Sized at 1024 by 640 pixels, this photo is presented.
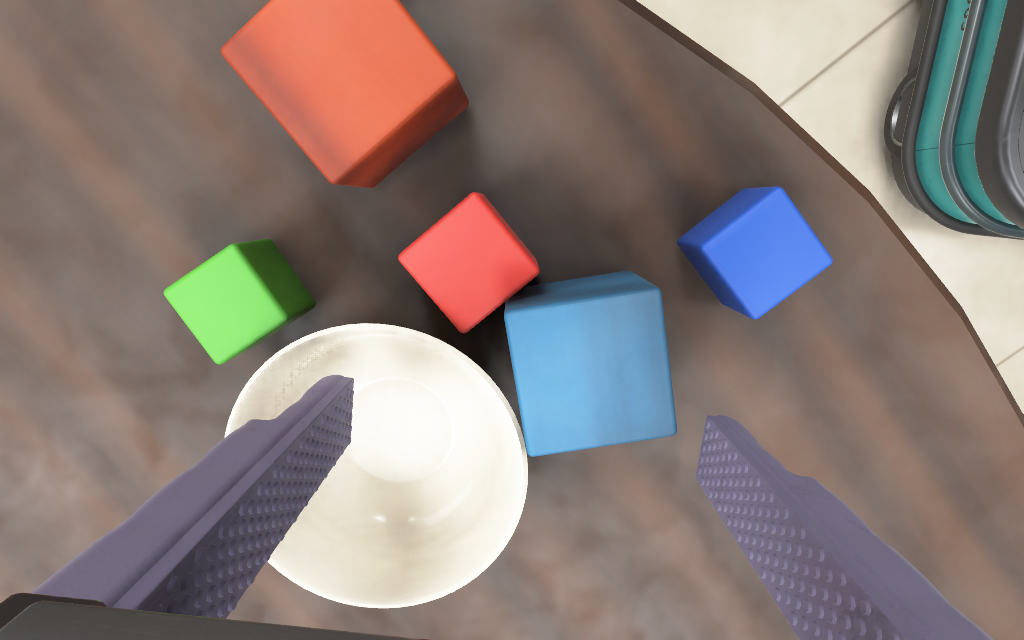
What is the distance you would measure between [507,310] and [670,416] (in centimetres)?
6.3

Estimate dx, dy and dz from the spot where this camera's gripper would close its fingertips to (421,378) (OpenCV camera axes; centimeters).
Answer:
(-4.1, -1.5, 2.8)

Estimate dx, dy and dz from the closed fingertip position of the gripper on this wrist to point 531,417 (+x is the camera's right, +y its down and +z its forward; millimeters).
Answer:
(1, -6, -13)

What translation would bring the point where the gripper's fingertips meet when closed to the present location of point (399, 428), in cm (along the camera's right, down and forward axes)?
(-5.1, 0.6, 3.3)

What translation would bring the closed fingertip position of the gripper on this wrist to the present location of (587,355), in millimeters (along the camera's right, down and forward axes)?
(19, -26, -18)

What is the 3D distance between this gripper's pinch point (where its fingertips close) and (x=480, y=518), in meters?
0.046

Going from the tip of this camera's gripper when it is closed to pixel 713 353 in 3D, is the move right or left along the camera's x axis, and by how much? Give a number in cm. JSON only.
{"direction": "right", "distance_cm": 7.6}

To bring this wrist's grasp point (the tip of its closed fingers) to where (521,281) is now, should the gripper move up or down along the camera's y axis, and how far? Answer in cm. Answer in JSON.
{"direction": "up", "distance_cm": 5.1}

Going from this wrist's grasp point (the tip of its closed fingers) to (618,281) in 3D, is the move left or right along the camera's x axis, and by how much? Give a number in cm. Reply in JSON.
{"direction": "right", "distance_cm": 3.2}

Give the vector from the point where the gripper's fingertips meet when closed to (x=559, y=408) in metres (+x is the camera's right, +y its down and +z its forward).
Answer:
(0.010, -0.009, -0.014)

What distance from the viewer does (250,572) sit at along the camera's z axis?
0.420 feet

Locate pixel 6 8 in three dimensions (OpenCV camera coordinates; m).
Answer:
(-0.185, -0.114, 0.216)

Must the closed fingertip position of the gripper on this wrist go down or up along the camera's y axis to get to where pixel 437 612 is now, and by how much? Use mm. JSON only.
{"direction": "down", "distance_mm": 92}

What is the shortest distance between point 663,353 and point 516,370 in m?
0.047

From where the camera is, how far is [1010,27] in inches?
27.48

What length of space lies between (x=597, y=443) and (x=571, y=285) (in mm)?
58

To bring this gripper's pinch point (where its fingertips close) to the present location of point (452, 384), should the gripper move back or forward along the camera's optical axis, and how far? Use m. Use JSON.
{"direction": "forward", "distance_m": 0.025}

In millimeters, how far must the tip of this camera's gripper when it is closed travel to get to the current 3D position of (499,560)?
86

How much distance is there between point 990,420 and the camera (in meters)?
0.242

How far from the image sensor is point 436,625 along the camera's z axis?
0.264 meters
